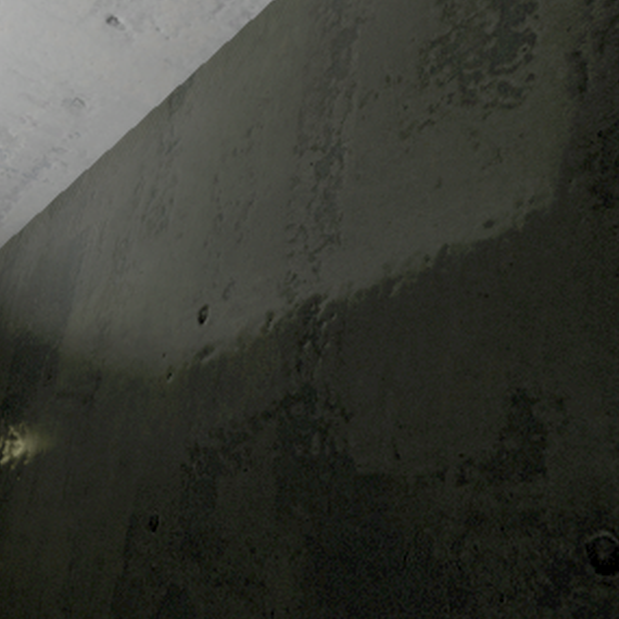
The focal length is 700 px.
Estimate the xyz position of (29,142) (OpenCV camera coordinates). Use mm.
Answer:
(-1167, -695, 2714)

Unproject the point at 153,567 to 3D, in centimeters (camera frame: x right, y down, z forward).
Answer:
(-35, 57, 155)

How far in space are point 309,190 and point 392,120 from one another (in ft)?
0.80

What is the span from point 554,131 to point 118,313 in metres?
1.46

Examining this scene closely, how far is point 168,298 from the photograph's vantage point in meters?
1.88

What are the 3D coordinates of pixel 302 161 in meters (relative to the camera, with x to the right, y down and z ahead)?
(-0.02, -0.33, 1.55)

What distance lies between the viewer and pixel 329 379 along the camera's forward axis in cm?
128

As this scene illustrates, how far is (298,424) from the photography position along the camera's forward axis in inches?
51.4

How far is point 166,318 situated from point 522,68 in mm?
1104

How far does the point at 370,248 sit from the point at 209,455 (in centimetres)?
58

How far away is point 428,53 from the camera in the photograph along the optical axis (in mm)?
1313

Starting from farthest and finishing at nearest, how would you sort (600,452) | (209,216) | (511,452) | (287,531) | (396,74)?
(209,216)
(396,74)
(287,531)
(511,452)
(600,452)

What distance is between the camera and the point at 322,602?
114cm

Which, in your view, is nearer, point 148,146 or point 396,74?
point 396,74

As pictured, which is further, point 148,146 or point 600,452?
point 148,146

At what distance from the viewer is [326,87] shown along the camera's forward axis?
155 cm

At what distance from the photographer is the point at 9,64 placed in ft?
7.36

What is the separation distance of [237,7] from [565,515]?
1.64m

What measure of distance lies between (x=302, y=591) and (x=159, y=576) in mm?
477

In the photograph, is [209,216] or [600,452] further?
[209,216]

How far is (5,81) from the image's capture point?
234 cm

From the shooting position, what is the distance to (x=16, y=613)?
2.07 meters

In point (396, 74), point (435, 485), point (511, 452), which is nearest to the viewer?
point (511, 452)
